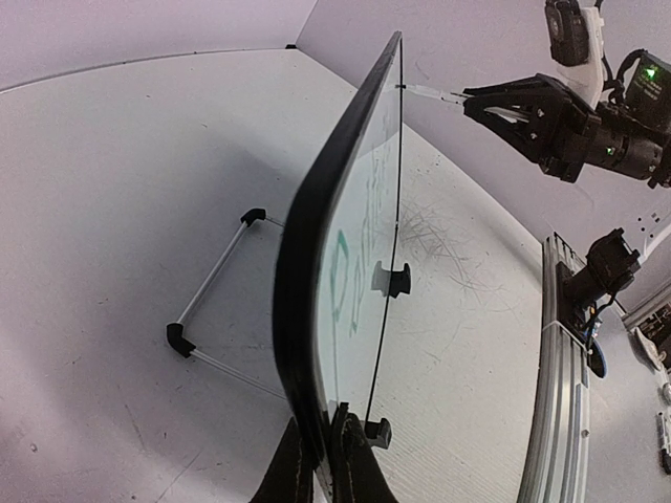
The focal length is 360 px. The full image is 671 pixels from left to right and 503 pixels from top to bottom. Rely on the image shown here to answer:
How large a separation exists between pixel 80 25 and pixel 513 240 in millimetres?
771

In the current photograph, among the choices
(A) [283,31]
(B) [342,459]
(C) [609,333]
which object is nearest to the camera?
(B) [342,459]

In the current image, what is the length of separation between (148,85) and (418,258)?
0.41 metres

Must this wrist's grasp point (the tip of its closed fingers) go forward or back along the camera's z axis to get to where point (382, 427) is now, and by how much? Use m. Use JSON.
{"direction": "forward", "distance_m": 0.129}

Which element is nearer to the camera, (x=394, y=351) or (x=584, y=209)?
(x=394, y=351)

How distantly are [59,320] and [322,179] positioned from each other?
22.8 centimetres

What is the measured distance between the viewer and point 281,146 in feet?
1.44

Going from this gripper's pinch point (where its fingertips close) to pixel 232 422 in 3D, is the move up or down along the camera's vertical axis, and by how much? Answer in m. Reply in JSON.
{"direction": "down", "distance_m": 0.063}

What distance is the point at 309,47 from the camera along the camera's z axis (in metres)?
0.77

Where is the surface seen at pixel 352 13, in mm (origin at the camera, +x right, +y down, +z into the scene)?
(58, -517, 682)

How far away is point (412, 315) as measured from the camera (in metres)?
0.34

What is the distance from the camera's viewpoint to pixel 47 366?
0.550ft

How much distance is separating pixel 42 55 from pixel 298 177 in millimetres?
391

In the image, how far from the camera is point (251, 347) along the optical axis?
24.9 cm

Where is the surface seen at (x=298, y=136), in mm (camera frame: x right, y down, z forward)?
(-39, -147, 472)

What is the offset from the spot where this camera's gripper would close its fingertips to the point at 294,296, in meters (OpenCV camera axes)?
(-0.005, -0.044, -0.043)

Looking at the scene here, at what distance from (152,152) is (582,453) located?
1.942ft

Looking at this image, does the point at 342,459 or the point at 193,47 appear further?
the point at 193,47

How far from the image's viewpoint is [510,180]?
26.50 inches

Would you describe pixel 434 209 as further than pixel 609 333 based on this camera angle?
No

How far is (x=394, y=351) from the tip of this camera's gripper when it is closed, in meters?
0.22

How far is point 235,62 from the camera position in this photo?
1.818 feet

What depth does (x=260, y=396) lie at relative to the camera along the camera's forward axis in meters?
0.23

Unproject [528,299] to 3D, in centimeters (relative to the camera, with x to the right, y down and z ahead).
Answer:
(30.9, 8.3, 48.2)

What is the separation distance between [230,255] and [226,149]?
0.15 m

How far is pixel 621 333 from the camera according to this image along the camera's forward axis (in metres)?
0.60

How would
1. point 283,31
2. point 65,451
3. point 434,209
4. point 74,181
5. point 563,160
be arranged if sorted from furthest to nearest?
1. point 283,31
2. point 434,209
3. point 74,181
4. point 563,160
5. point 65,451
